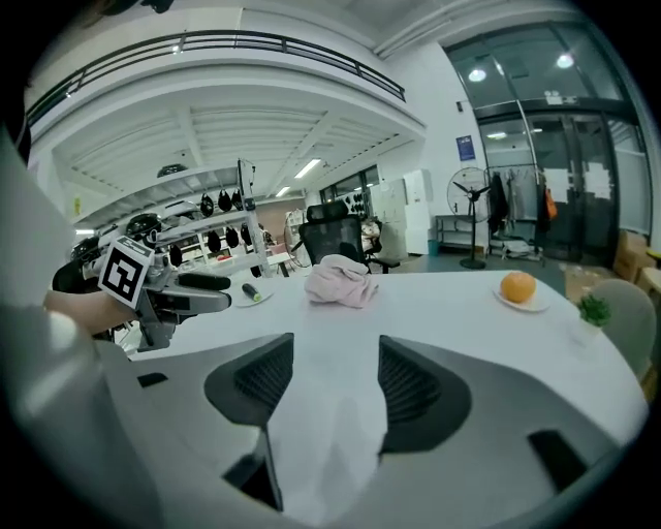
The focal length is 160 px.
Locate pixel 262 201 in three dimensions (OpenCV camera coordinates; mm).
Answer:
(-2350, -2024, 4868)

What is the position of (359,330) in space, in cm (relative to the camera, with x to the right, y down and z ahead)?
(5.7, 14.1, 30.0)

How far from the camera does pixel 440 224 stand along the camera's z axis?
266.0 cm

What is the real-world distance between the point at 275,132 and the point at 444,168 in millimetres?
3123

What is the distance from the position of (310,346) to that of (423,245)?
311.5 cm

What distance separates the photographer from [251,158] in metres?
2.693

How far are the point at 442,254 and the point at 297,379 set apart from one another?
3.239m

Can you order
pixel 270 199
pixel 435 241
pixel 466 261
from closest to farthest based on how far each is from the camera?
1. pixel 466 261
2. pixel 435 241
3. pixel 270 199

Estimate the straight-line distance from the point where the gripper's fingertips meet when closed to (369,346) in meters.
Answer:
0.192

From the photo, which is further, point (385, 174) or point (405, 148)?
point (385, 174)

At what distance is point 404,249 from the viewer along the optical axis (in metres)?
3.199

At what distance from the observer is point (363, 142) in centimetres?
304.7

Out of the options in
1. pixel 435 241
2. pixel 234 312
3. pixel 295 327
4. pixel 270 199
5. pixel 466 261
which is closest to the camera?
pixel 295 327

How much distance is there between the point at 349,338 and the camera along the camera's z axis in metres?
0.284

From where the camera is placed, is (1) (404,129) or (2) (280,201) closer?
(1) (404,129)

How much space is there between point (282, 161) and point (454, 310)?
4.211 m

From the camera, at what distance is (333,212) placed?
50.26 inches

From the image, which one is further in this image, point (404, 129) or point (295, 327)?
point (404, 129)

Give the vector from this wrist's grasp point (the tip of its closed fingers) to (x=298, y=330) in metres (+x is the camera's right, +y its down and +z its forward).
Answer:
(-0.068, 0.103, 0.227)

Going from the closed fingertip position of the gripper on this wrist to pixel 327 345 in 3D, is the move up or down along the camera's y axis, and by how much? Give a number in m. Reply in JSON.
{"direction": "down", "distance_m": 0.107}

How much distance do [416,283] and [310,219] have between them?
102.6 cm

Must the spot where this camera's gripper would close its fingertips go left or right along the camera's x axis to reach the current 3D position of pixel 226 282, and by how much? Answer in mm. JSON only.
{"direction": "left", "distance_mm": 193}

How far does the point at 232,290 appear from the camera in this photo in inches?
25.77

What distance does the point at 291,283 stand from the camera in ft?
2.030

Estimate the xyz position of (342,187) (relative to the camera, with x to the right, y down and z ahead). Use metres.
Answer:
(0.378, -2.655, 5.281)

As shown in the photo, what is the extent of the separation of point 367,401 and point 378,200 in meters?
3.787

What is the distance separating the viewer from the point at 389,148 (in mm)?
3046
